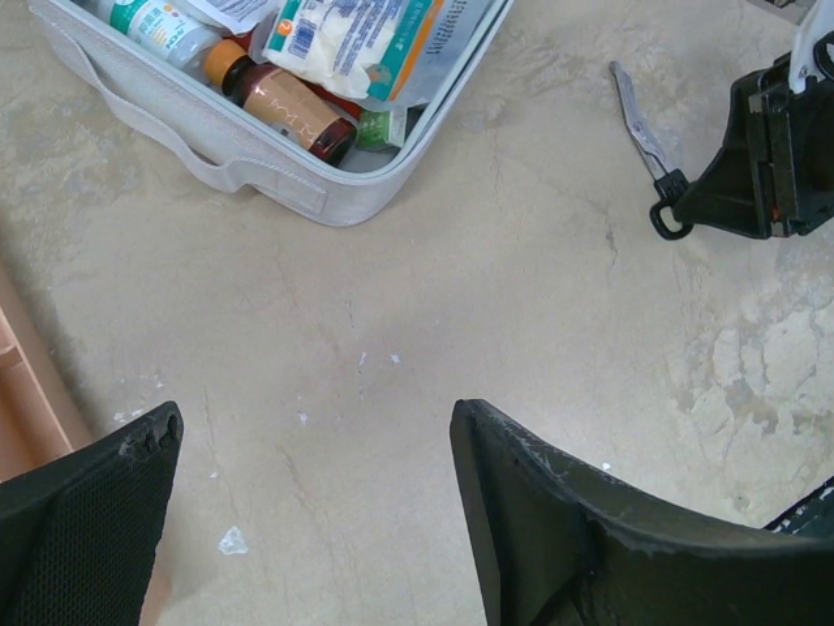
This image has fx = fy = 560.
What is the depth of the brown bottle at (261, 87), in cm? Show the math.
True size ≈ 10.2 cm
Opposite edges: (210, 54), (349, 145)
Size in pixels = √((349 - 210)² + (145 - 54)²) = 166 px
Distance = focal length × true size / size in pixels = 560 × 10.2 / 166 = 34.4 cm
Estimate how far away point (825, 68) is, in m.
0.301
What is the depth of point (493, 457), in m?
0.126
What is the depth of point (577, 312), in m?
0.399
